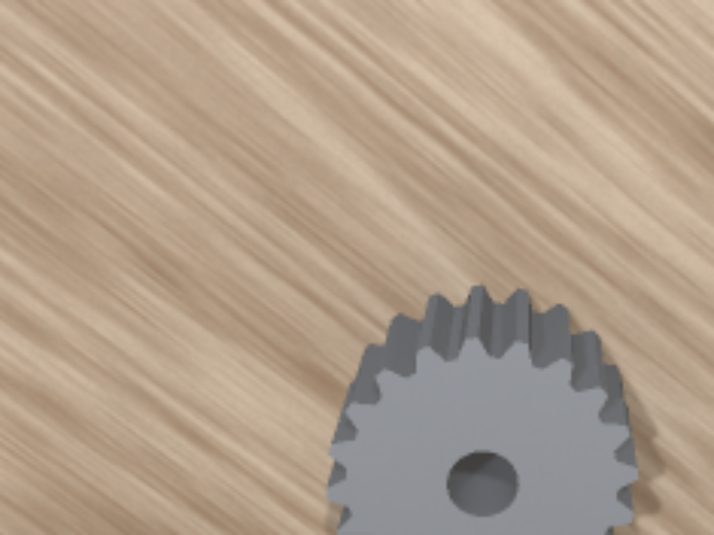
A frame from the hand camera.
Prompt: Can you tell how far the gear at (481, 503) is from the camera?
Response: About 17.4 cm.

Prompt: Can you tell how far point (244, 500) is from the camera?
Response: About 19.4 cm.

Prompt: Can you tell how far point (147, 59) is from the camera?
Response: About 17.7 cm.

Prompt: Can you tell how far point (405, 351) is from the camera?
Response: About 17.3 cm.

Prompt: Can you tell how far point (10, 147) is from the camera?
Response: About 18.2 cm.

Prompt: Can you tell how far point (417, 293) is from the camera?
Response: About 18.2 cm.

